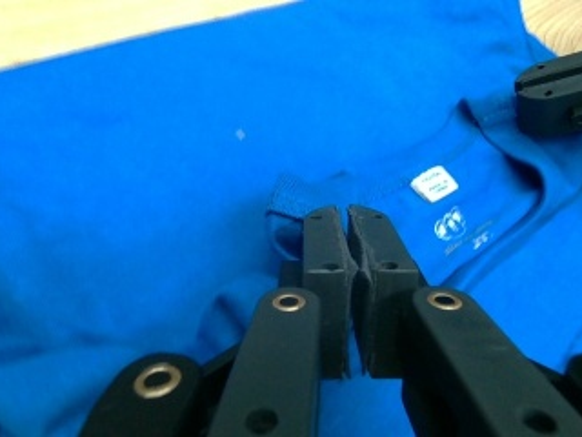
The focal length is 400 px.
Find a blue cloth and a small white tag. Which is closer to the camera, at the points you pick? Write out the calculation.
Blue cloth: at (106, 155), depth: about 12.9 cm
Small white tag: at (433, 184), depth: about 15.5 cm
Compare the depths: 12.9 < 15.5
Closer: blue cloth
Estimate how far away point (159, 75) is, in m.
0.154
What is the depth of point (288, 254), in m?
0.115
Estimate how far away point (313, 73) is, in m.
0.176
